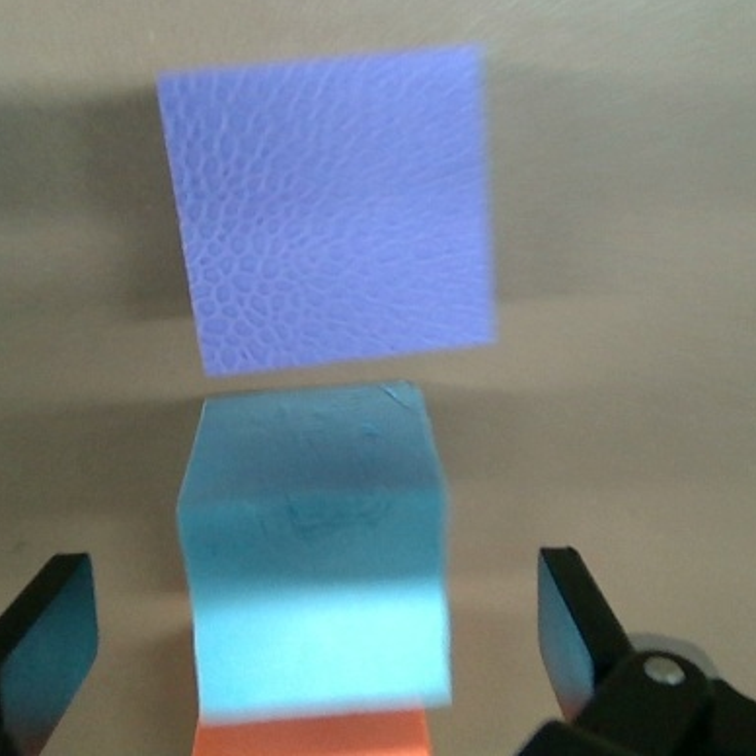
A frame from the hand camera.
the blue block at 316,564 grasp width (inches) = 2.1
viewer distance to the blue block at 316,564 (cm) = 15.3
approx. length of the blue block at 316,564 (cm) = 8.1
